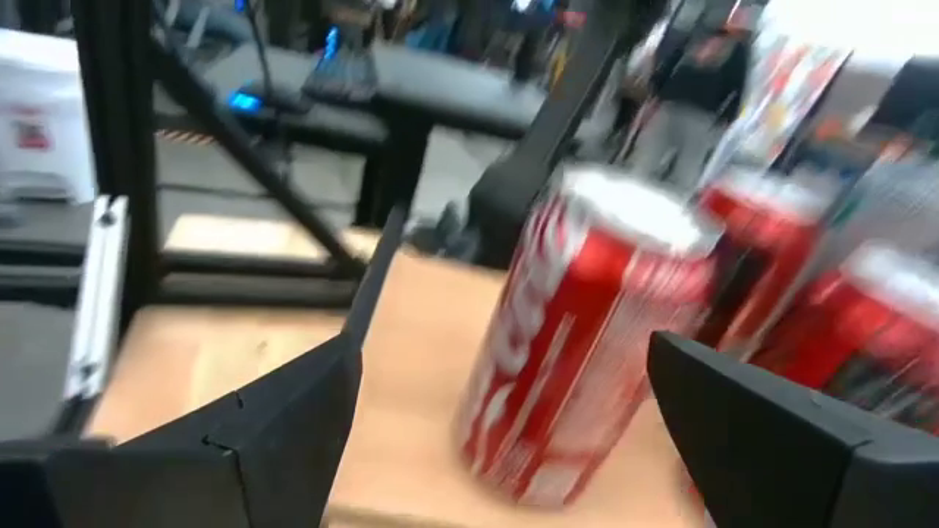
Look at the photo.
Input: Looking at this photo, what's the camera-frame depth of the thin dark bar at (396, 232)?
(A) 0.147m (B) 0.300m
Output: (B) 0.300m
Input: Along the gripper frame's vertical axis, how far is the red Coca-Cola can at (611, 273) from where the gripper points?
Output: 0.002m up
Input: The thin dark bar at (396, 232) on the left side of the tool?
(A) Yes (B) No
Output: (A) Yes
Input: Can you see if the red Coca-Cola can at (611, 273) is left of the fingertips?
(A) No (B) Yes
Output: (A) No
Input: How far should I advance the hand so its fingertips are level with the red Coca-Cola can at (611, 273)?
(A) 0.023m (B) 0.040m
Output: (B) 0.040m
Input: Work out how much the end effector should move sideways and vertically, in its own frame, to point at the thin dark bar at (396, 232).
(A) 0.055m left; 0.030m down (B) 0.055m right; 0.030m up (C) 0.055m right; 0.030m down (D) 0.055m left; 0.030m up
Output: (A) 0.055m left; 0.030m down
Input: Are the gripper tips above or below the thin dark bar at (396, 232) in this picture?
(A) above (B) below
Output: (B) below
